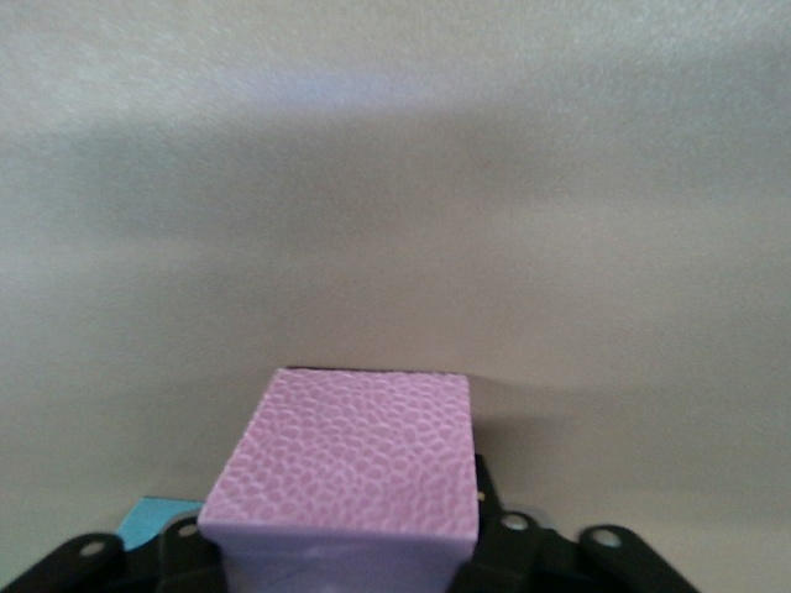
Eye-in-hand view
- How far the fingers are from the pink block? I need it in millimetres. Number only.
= 64
